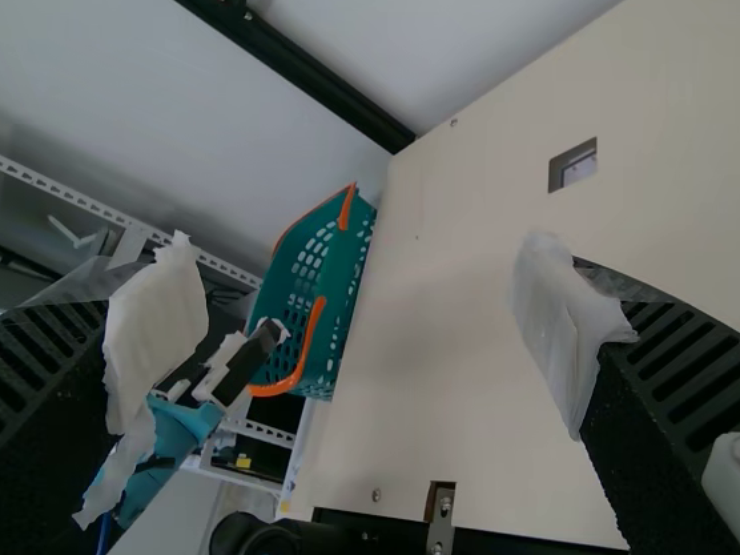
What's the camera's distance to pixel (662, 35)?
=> Approximately 534 mm
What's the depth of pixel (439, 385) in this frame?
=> Approximately 592 mm
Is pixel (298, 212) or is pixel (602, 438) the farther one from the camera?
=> Pixel (298, 212)
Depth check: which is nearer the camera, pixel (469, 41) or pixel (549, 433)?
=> Pixel (549, 433)
